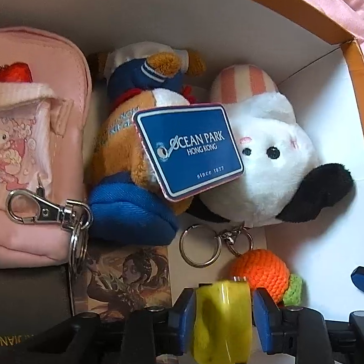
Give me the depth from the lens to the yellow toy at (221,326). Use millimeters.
From the lens, the yellow toy at (221,326) is about 125 mm away.

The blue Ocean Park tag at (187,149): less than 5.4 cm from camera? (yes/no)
no

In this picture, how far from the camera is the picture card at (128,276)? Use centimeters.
The picture card at (128,276) has a depth from the camera of 15.8 cm.

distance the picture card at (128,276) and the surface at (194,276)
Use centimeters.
The picture card at (128,276) and the surface at (194,276) are 5.5 cm apart.

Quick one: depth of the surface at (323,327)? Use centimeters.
The surface at (323,327) lies at roughly 7.9 cm from the camera.

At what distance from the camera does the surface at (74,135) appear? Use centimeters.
In this image, the depth of the surface at (74,135) is roughly 13.2 cm.

